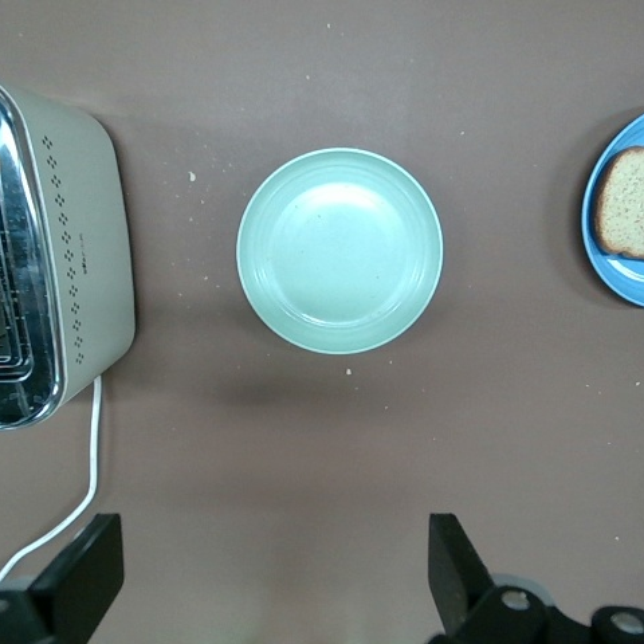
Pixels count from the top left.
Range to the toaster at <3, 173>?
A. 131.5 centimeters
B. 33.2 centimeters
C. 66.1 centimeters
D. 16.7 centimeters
B
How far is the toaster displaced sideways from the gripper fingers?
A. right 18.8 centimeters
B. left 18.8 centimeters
B
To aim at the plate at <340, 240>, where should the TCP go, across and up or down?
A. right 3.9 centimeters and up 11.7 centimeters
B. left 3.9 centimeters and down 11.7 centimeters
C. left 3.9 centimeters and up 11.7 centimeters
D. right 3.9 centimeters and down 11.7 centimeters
A
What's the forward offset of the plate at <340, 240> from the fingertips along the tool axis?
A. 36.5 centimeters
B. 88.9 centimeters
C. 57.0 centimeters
A
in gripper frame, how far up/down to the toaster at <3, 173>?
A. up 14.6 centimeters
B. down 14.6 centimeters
A
